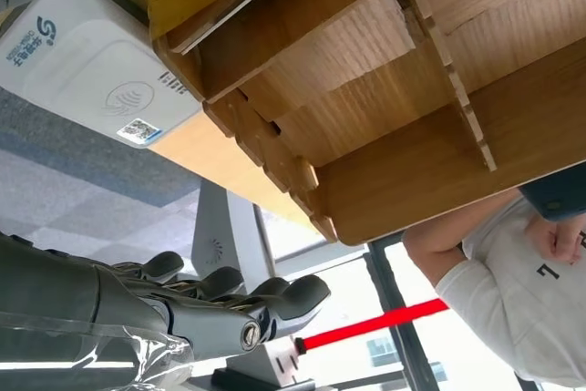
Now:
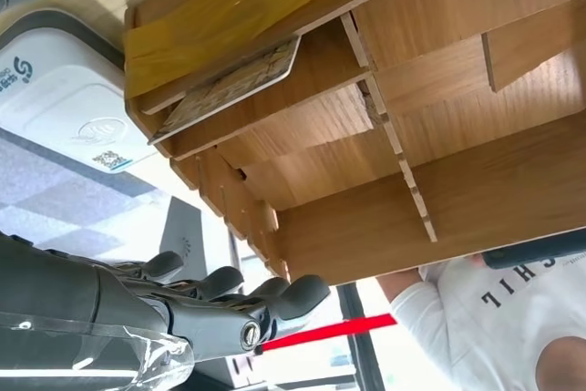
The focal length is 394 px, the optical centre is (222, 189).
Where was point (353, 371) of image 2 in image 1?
[401, 367]
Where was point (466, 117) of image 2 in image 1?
[514, 30]
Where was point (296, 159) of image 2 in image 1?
[331, 103]
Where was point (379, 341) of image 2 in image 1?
[424, 333]
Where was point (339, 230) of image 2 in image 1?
[385, 176]
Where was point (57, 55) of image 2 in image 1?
[80, 9]
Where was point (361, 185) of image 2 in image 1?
[403, 127]
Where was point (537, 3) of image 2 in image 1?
out of view
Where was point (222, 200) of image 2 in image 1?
[260, 149]
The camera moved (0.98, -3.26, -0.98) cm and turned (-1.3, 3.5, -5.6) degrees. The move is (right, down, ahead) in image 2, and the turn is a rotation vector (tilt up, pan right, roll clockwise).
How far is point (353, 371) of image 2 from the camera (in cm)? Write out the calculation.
Same point in image 1: (401, 367)
Lens distortion: small
Corrected for the turn = (401, 367) rotated by (1.3, -3.5, 5.6) degrees = (354, 367)
Disparity in y = 367 - 371 = -4 px, too small to triangulate
Estimated depth ≈ 323.4 cm
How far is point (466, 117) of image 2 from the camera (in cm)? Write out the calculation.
Same point in image 1: (514, 30)
Lens distortion: small
Corrected for the turn = (514, 30) rotated by (1.3, -3.5, 5.6) degrees = (494, 54)
Disparity in y = 54 - 117 = -63 px
Pixels from centre = 54 - 189 = -135 px
Depth = (focal length × move down - pixels from centre × move ahead) / disparity = (394 × (-3.26) - (-135) × (-0.98)) / (-63) = (-1284.44 - 132.3) / (-63) = -1416.74 / (-63) = 22.5 cm
